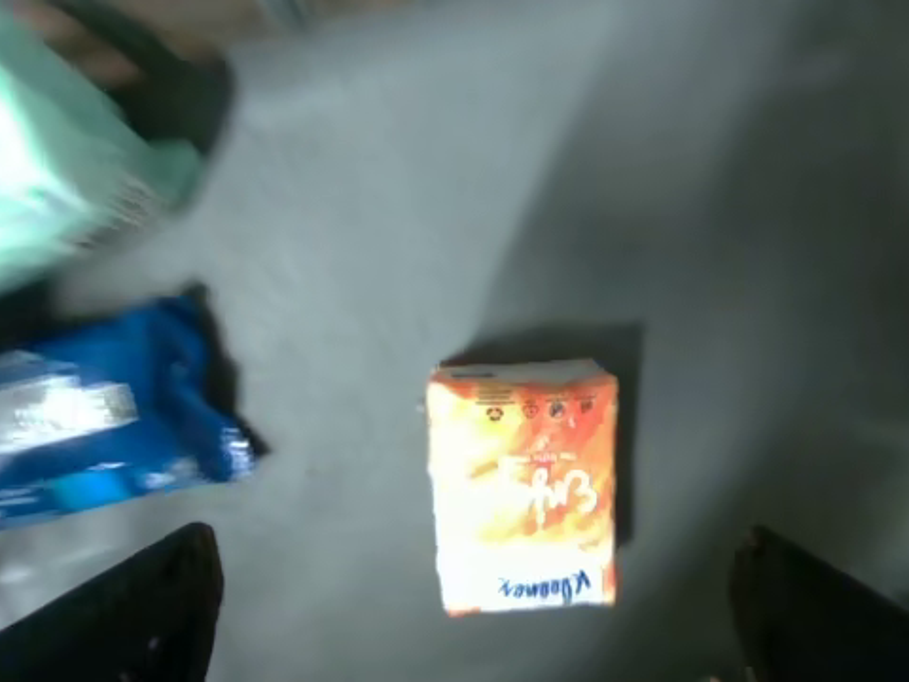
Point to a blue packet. (52, 446)
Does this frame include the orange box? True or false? true
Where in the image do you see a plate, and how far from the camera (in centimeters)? can't see any plate
